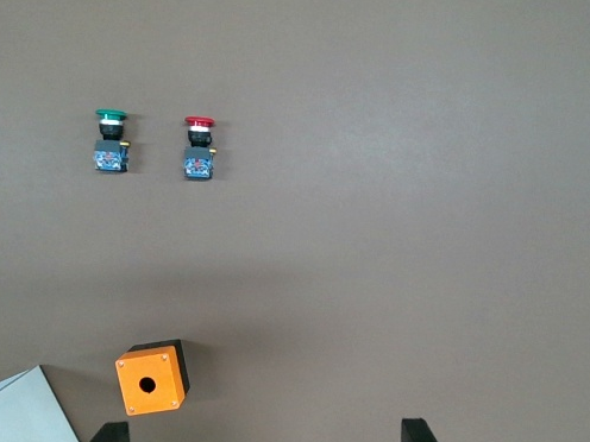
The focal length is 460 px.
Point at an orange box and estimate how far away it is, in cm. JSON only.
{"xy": [152, 374], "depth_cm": 60.4}
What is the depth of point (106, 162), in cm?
60.0
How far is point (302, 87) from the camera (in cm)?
60.9
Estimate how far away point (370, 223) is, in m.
0.633
